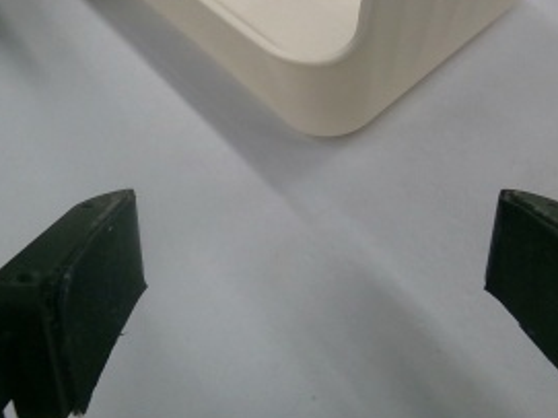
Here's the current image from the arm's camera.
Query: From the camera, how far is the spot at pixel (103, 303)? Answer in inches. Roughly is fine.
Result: 3 in.
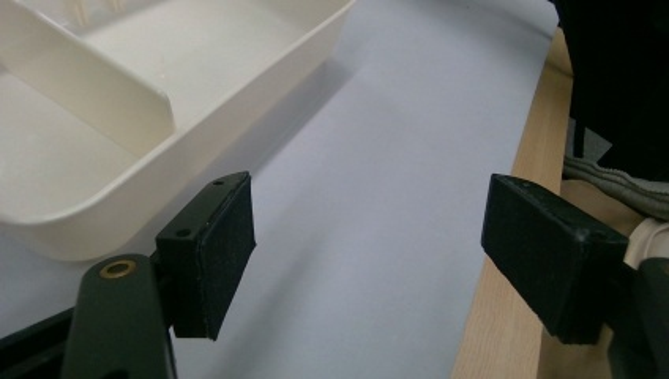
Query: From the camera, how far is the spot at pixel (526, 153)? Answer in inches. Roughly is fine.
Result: 11 in.
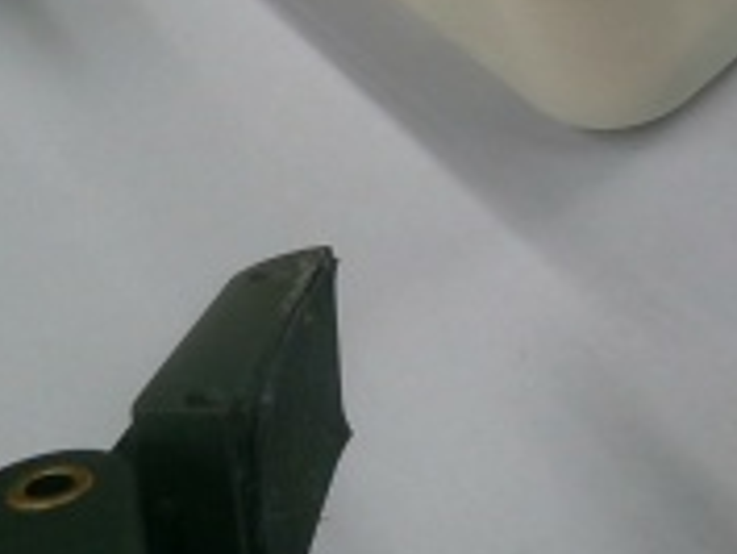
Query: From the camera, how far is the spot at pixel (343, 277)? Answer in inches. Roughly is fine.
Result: 7 in.
